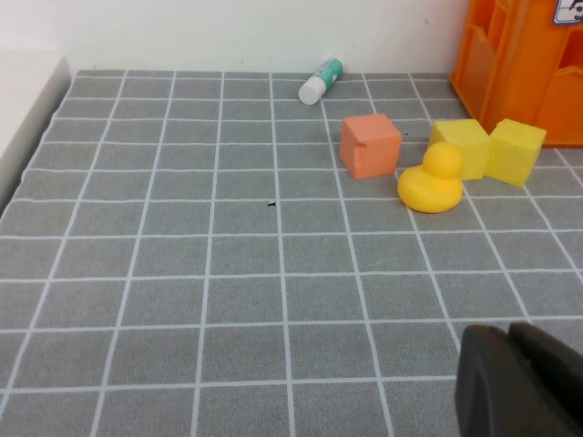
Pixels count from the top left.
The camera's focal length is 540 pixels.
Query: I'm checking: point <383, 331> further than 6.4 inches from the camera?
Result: yes
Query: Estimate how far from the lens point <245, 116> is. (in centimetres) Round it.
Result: Estimated at 51 centimetres.
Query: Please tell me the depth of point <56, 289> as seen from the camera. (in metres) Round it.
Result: I'd estimate 0.34 metres.
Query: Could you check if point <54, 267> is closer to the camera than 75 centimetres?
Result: yes
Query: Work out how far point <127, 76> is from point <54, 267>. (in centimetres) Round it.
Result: Straight line: 28 centimetres.
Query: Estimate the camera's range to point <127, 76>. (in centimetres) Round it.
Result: Maybe 57 centimetres.
